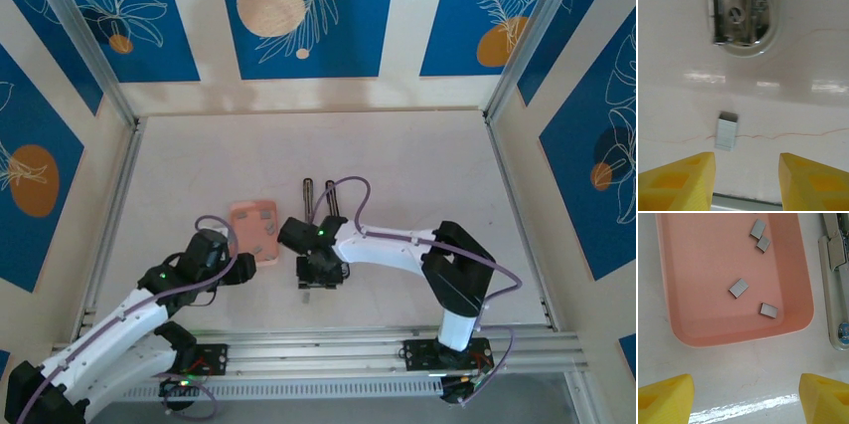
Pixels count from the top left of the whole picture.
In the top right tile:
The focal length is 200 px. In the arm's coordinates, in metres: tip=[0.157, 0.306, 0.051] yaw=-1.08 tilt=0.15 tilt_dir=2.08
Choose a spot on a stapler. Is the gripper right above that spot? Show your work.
Stapler: at (738, 17)
Where the gripper would land: (755, 117)
Offset right in the image ≈ -0.004 m
Offset up in the image ≈ 0.065 m
Image right, in the arm's axes = (cos(yaw), sin(yaw)) = (cos(-1.08), sin(-1.08)) = (0.471, -0.882)
Image up, in the arm's axes = (-sin(yaw), cos(yaw)) = (0.882, 0.471)
Move = offset right * image right + offset up * image up = -0.004 * (0.471, -0.882) + 0.065 * (0.882, 0.471) = (0.055, 0.034) m
Goal = tip + move = (0.157, 0.306) + (0.055, 0.034) = (0.212, 0.340) m
Distance to move = sqrt(0.055^2 + 0.034^2) = 0.065 m
Lined up (within 0.02 m)? 0.065 >= 0.02, so no
